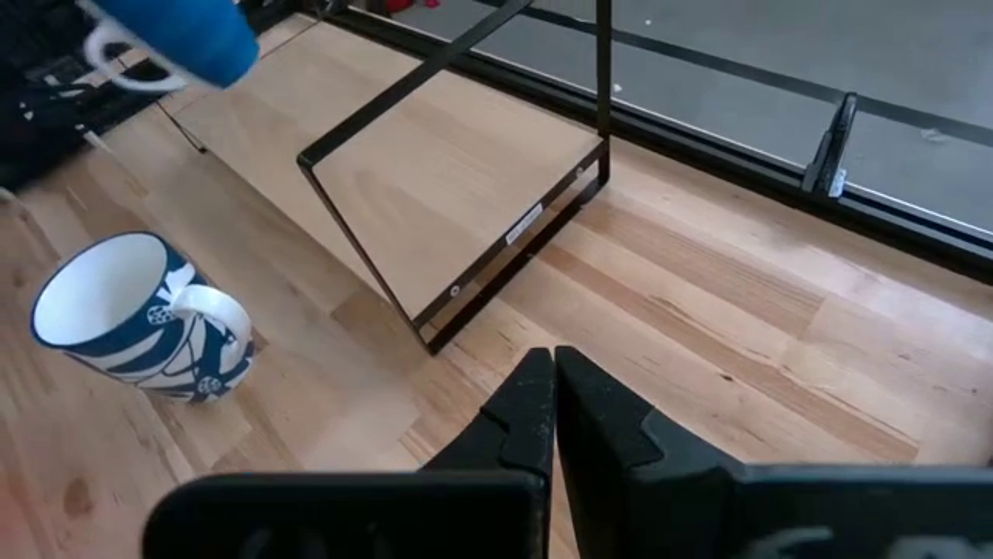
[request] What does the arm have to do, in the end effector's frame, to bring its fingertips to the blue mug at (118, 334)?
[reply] 22.6 cm to the left, 6.9 cm down and 15.2 cm forward
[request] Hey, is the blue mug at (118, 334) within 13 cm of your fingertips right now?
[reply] Nope
